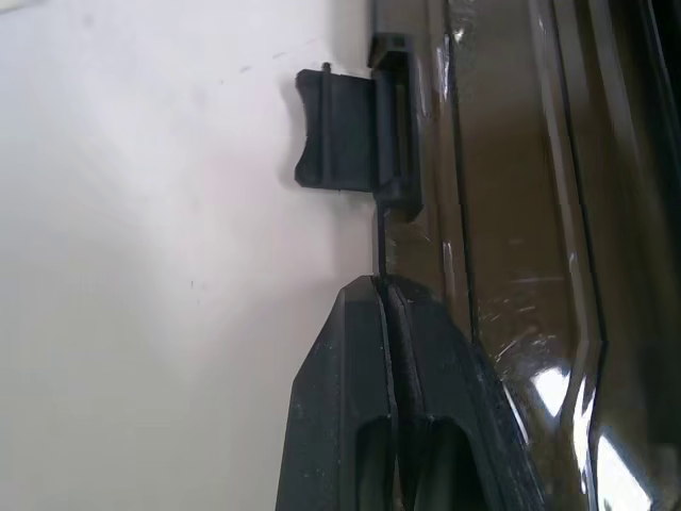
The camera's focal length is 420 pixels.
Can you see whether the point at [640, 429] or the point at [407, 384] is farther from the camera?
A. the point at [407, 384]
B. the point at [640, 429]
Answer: B.
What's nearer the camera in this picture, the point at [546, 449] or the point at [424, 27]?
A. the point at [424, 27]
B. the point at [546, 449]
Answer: B.
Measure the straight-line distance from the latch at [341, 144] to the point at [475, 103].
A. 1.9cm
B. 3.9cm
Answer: B.
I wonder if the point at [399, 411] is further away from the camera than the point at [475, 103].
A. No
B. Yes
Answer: A.
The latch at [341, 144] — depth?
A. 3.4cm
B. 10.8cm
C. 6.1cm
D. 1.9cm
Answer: B.
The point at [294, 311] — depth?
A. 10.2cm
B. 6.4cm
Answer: A.
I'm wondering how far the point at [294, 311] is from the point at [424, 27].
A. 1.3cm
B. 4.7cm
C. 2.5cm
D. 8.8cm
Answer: D.
